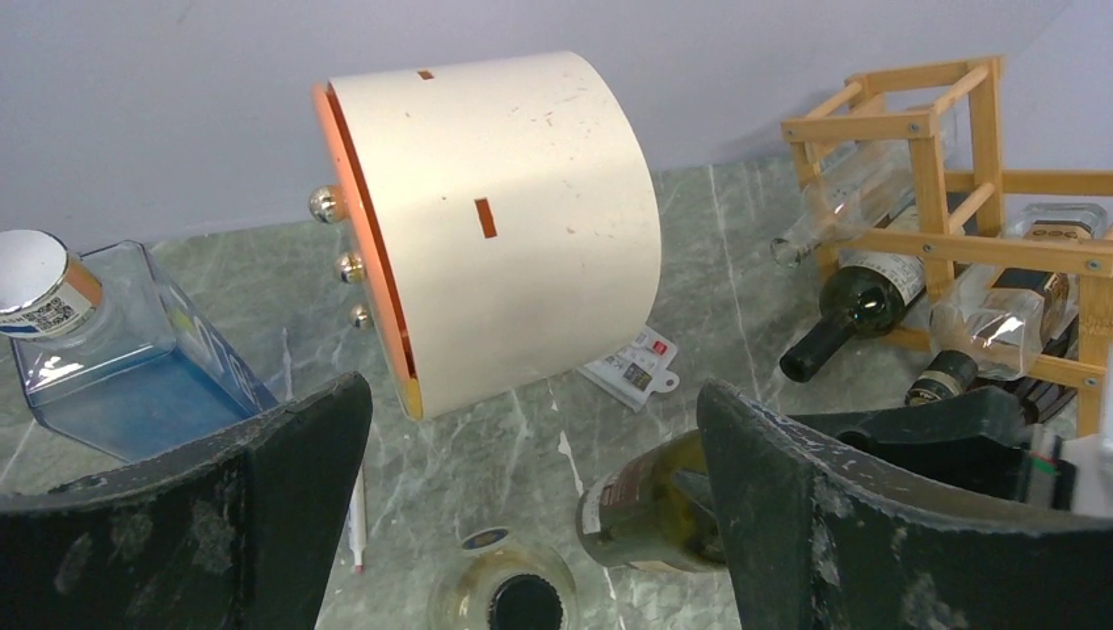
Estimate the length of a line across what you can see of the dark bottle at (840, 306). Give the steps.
Real size ~ 6.2 cm
Edges: (821, 288), (873, 336)
Size in pixels = sqrt((873 - 821)**2 + (336 - 288)**2) = 71 px
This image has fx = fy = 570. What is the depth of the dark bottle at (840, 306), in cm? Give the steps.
Distance from the camera = focal length * real size / size in pixels = 570 * 6.2 / 71 = 49.8 cm
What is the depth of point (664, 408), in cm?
53.5
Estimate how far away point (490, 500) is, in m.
0.474
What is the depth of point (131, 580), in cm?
6.5
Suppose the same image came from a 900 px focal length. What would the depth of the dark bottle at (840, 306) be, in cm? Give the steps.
Distance from the camera = focal length * real size / size in pixels = 900 * 6.2 / 71 = 78.6 cm
